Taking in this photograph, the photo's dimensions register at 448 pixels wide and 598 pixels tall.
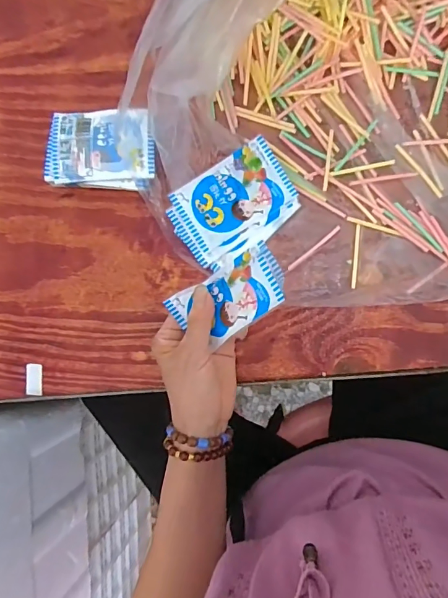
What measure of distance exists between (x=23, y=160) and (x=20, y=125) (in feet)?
0.121

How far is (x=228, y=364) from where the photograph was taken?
390mm

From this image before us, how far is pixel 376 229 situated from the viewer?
1.289 ft

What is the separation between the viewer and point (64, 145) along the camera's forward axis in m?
0.411

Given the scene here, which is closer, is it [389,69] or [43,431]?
[389,69]

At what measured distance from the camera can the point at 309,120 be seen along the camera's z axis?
0.405 metres

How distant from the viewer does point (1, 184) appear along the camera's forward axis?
44.8cm

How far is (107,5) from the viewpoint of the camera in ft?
1.447

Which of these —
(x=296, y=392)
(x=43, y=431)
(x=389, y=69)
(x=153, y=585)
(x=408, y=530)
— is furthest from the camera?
(x=296, y=392)

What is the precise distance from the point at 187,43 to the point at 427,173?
0.798 feet

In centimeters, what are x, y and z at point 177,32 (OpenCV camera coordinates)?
(-3.7, -21.3, 33.2)

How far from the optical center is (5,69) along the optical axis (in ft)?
1.480

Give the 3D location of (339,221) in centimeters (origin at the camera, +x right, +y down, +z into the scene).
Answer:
(11.1, -7.5, 40.1)

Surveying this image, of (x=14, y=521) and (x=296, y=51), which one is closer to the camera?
(x=296, y=51)

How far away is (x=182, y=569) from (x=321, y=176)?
0.369 metres

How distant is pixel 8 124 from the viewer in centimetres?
44.6

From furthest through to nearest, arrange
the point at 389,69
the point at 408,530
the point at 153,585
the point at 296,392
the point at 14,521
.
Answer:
the point at 296,392 > the point at 14,521 > the point at 389,69 > the point at 153,585 > the point at 408,530

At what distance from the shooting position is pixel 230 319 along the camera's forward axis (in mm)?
337

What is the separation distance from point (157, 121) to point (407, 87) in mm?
239

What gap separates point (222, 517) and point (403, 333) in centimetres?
23.5

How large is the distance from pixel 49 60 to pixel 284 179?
0.284 metres

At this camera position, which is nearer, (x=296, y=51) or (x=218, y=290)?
(x=218, y=290)

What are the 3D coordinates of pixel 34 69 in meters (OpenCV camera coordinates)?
(-0.201, -0.245, 0.444)
